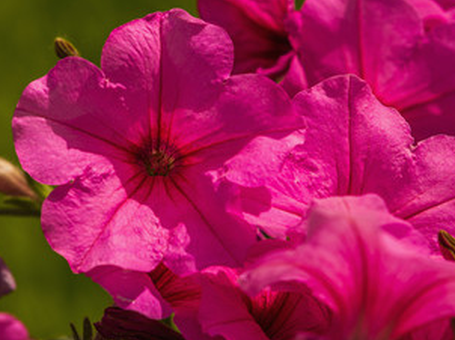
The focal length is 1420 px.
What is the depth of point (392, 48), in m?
0.361
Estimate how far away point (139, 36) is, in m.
0.342
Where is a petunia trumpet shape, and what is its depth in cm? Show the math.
Pixel: (152, 146)
Endpoints: (44, 224), (261, 74)
Size in the image = sqrt((261 - 44)^2 + (224 - 74)^2) = 264 px
Physical size: about 6.3 cm
Distance from the camera = focal length * physical size / size in the image = 1420 * 6.3 / 264 = 33.9 cm
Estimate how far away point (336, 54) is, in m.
0.360
